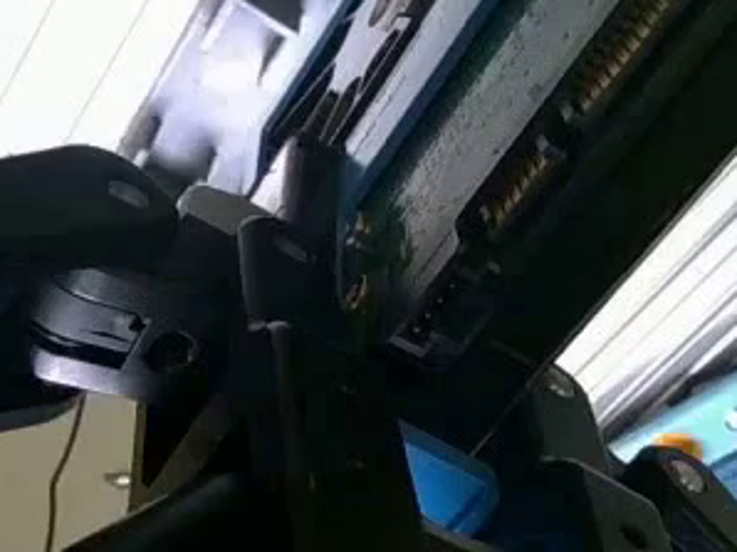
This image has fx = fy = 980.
[request] I want the one farther from the camera, the spot at [485, 263] or the spot at [597, 327].
[reply] The spot at [597, 327].
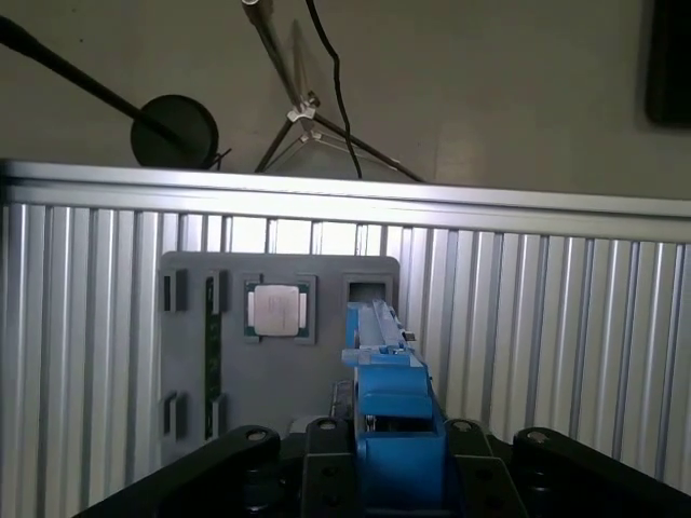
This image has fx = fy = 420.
[request] I want the one farther from the camera, the spot at [38, 233] or the spot at [68, 108].
[reply] The spot at [68, 108].
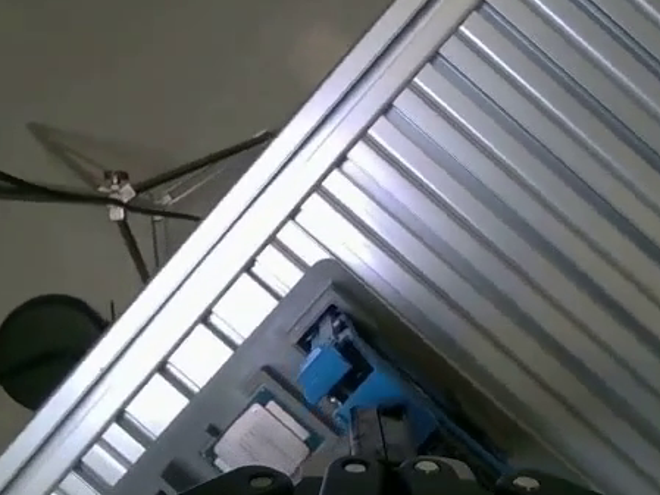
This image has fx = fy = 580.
[request] I want the one farther from the camera, the spot at [499, 285] or the spot at [99, 175].
[reply] The spot at [99, 175].
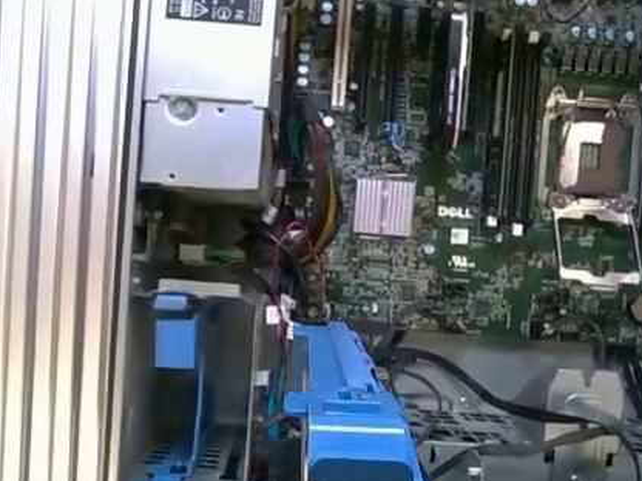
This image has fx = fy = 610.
[request] I want the one farther from the camera, the spot at [118, 298] or the spot at [613, 276].
[reply] The spot at [613, 276].
